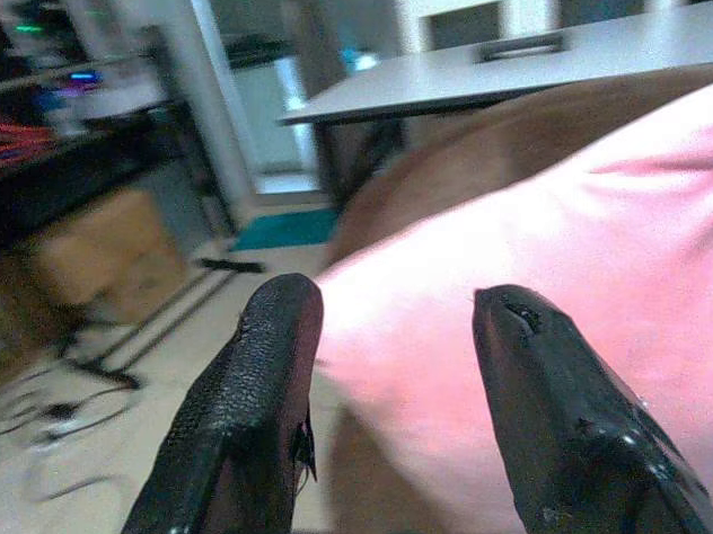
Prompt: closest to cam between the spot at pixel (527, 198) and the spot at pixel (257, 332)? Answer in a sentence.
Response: Of the two, the spot at pixel (527, 198) and the spot at pixel (257, 332), the one nearest the camera is the spot at pixel (257, 332).

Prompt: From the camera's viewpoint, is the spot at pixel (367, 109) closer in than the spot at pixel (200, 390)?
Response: no

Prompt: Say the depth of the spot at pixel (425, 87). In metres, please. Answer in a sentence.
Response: The depth at the spot at pixel (425, 87) is 0.915 m.

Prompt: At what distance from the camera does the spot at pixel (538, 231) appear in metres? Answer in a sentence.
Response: The range from the camera to the spot at pixel (538, 231) is 0.246 m.

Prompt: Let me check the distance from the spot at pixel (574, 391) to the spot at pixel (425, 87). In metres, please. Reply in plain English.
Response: Straight-line distance, the spot at pixel (574, 391) to the spot at pixel (425, 87): 0.939 m.

